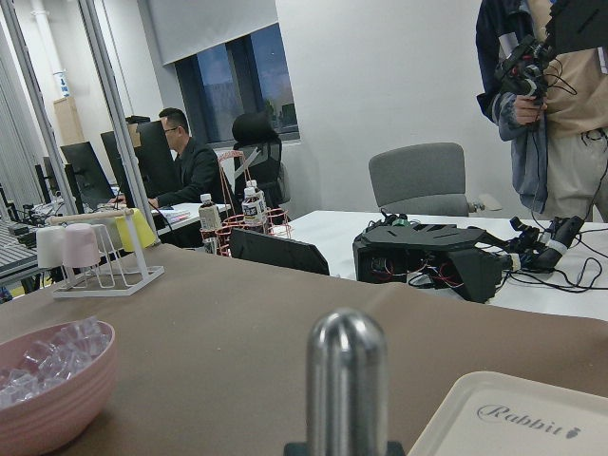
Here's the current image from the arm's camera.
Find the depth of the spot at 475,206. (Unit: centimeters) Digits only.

203.8

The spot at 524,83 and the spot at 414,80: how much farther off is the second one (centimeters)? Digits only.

146.7

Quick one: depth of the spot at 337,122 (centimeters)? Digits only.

305.8

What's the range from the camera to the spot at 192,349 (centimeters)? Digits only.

67.1

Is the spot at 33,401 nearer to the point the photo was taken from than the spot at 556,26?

yes

